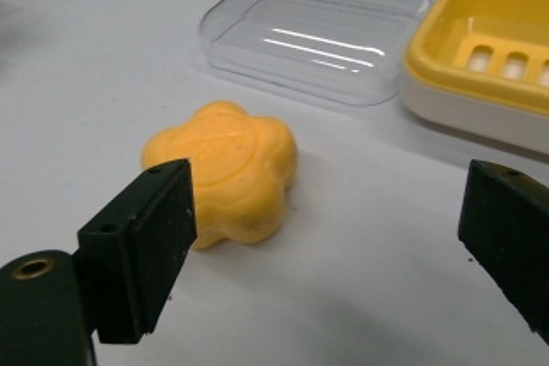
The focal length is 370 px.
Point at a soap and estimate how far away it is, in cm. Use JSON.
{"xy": [226, 170], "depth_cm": 13.5}
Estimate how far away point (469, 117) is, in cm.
16.1
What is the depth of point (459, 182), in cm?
16.2
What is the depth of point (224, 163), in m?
0.137
